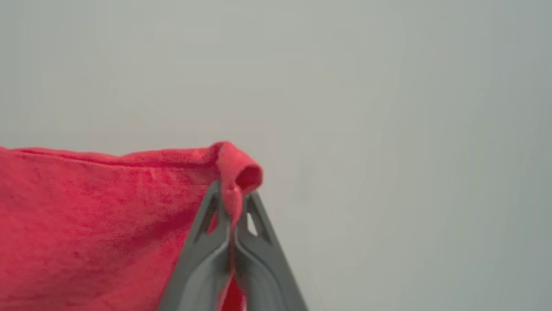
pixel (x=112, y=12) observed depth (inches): 13
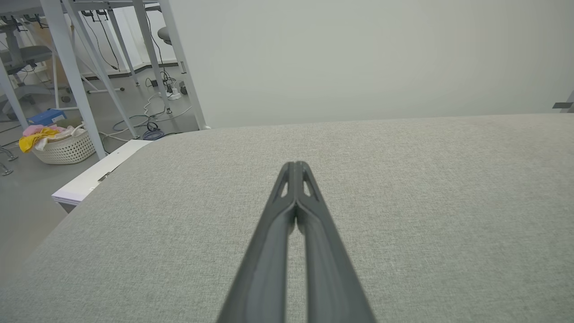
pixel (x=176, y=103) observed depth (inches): 68
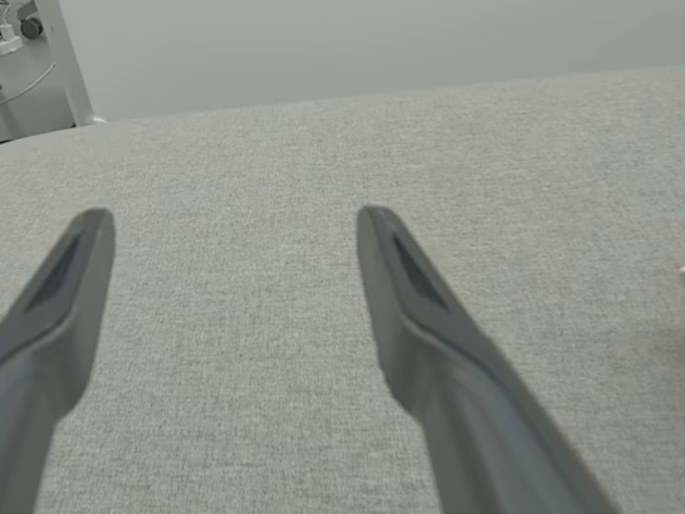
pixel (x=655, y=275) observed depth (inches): 11
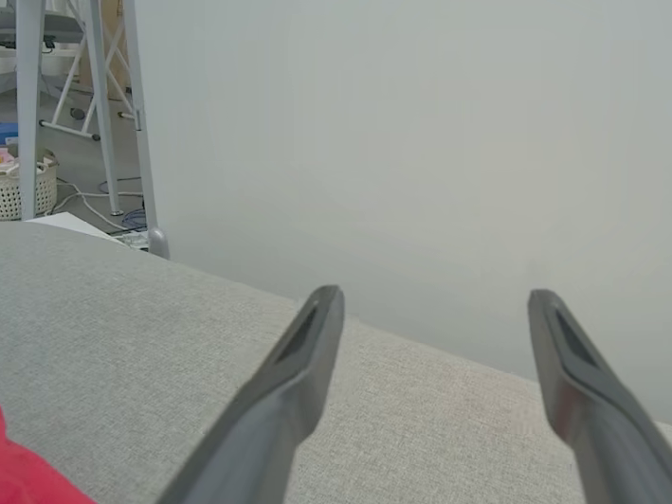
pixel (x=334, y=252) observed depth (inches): 30
